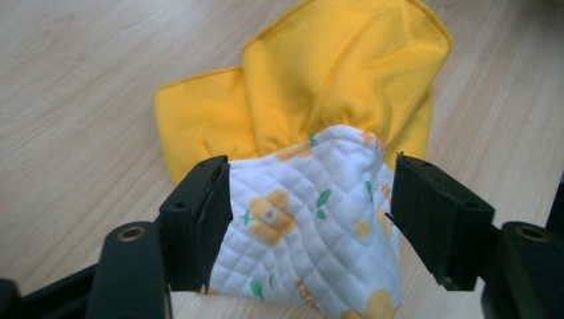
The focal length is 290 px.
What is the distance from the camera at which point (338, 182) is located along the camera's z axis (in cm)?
12.6

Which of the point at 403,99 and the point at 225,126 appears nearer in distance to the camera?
the point at 403,99

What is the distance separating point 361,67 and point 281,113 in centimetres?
5.5

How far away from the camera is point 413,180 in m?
0.089

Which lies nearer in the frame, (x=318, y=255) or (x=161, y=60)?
(x=318, y=255)

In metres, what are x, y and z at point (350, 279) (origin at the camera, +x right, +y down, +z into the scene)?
(0.028, 0.049, 0.117)

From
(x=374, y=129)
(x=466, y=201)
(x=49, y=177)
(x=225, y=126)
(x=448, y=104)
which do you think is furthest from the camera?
(x=448, y=104)

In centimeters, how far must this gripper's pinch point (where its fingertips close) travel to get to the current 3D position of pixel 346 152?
2.5

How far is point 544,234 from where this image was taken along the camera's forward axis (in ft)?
0.205

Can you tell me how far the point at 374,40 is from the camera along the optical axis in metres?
0.137

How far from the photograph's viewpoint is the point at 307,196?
0.145m

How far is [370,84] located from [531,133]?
0.175m

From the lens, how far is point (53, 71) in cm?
23.4

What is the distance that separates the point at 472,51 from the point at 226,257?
0.856ft

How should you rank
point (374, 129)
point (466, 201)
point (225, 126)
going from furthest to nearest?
point (225, 126), point (374, 129), point (466, 201)

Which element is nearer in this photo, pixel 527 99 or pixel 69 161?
pixel 69 161

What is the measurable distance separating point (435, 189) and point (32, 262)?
23.0cm

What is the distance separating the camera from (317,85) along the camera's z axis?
0.141 meters

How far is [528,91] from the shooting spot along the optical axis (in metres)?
0.233

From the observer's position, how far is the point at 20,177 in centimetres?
20.0

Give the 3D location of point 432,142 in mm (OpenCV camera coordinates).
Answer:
(112, -13, 214)

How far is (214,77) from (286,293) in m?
0.141

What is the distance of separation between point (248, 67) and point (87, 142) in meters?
0.134

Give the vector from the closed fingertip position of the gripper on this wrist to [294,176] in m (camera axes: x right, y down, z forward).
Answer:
(-0.003, 0.001, 0.040)

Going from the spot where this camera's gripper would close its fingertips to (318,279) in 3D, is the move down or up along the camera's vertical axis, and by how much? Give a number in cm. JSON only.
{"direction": "down", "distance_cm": 4.5}

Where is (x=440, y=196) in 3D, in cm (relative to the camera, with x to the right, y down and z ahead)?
(4.2, 1.0, 7.5)

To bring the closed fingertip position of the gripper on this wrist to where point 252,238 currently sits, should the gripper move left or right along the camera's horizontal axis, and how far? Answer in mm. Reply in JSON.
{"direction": "left", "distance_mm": 26}
